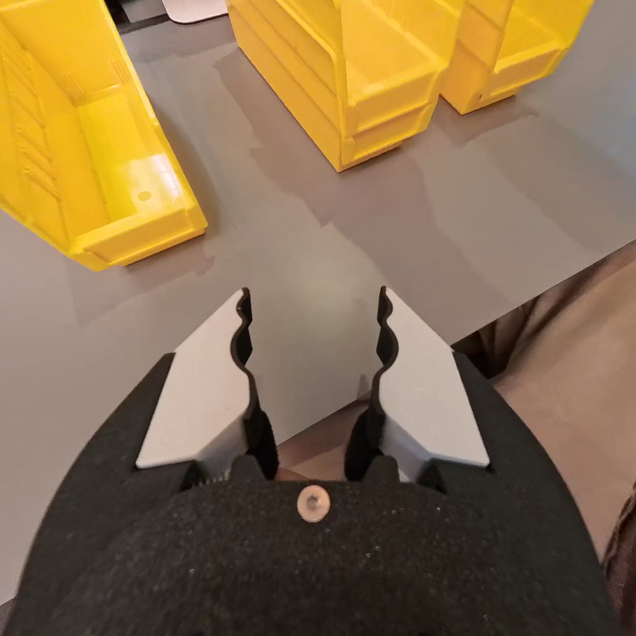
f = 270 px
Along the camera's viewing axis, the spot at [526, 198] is 26.1 cm out.
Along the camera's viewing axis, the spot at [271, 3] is 22.0 cm out.
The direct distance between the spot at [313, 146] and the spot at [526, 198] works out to 22.3 cm.
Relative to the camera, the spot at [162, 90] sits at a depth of 33.0 cm.
